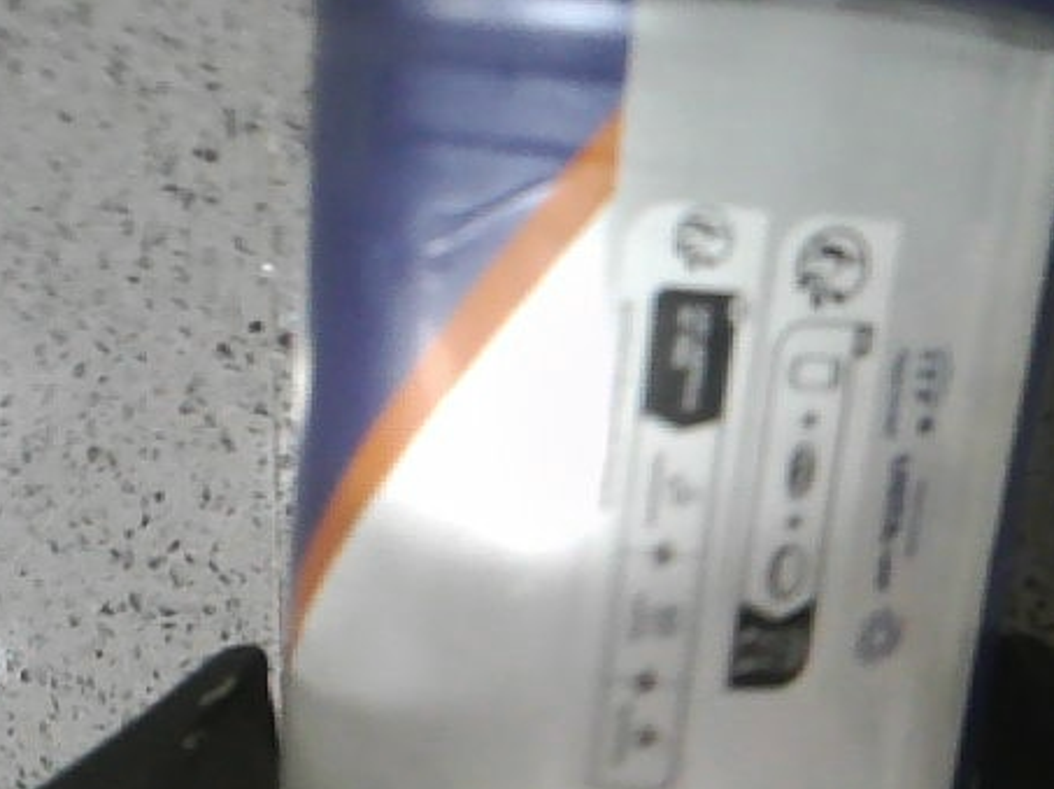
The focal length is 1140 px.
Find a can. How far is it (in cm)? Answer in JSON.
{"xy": [694, 245], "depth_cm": 7.6}
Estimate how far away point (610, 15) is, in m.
0.072
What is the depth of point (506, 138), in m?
0.075
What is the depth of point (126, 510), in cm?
18.4
